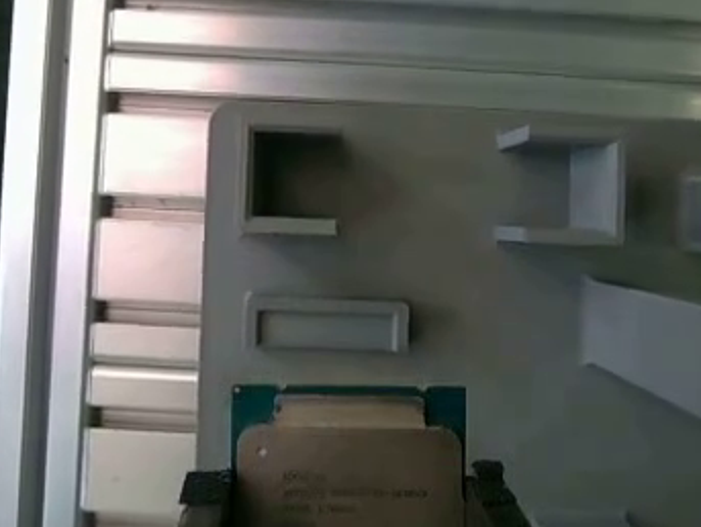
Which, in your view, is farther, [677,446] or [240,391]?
[677,446]

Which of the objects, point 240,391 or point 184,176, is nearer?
point 240,391

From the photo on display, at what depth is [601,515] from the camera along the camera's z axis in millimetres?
316

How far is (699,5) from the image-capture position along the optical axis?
0.312 metres

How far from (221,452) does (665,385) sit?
155 millimetres

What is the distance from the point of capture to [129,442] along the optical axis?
1.017 feet

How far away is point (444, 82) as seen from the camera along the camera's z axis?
30.8 centimetres

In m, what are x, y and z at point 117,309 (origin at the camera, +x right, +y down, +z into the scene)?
(-0.089, 0.017, 0.310)

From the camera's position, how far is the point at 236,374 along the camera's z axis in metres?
0.303

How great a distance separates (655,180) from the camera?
309 millimetres

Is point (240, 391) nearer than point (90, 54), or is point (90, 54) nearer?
point (240, 391)

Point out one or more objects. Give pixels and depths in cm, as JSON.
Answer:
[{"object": "cpu", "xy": [348, 505], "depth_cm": 15.7}]

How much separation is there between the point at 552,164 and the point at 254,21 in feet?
0.410

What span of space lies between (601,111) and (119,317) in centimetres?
20.1

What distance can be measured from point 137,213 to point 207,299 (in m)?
0.044

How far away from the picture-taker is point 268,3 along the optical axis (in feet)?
0.994

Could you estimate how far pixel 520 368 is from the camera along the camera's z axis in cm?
31.0

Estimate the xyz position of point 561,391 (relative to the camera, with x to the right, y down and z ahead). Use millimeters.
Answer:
(78, 47, 312)
